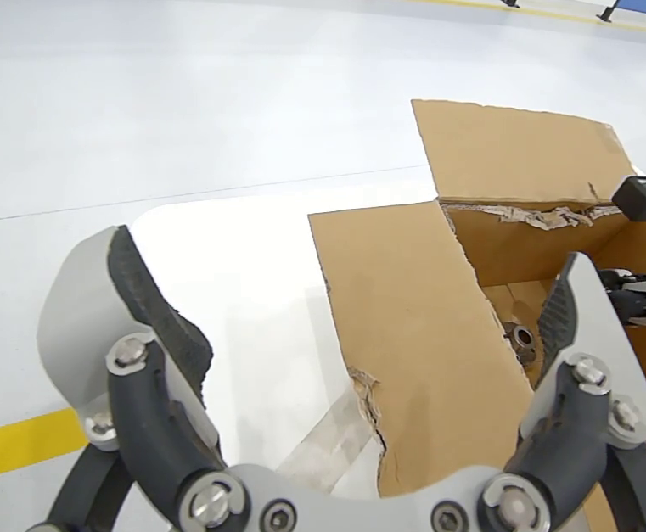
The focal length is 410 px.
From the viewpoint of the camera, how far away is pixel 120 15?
6.319 ft

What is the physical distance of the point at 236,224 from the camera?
0.505 meters

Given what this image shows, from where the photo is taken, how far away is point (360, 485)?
35.7 cm

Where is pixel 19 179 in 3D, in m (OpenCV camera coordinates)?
(-0.941, -0.268, 1.291)

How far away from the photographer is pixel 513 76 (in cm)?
236.7

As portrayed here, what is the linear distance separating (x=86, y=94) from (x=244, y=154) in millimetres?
658

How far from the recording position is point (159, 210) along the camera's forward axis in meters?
0.492

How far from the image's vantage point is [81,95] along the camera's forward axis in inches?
61.22

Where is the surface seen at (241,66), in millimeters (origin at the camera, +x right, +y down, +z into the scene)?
(-382, -928, 1859)

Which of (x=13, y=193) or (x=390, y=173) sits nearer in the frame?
(x=13, y=193)

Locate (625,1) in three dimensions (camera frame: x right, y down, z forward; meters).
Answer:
(2.927, -2.572, 3.398)

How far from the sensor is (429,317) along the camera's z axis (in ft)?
0.940

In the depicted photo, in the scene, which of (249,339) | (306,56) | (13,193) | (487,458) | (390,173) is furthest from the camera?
(306,56)

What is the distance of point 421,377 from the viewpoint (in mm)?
262

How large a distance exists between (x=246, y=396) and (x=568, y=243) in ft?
1.346

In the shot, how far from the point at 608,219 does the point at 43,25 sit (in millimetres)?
2312

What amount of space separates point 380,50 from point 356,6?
0.566 m

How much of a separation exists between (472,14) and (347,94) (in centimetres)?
176.5

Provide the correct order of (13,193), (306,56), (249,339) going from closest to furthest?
1. (249,339)
2. (13,193)
3. (306,56)

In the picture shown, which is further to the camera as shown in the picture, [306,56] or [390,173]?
[306,56]

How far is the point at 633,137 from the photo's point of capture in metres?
2.226

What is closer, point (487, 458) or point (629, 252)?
point (487, 458)

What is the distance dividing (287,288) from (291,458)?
17.6cm
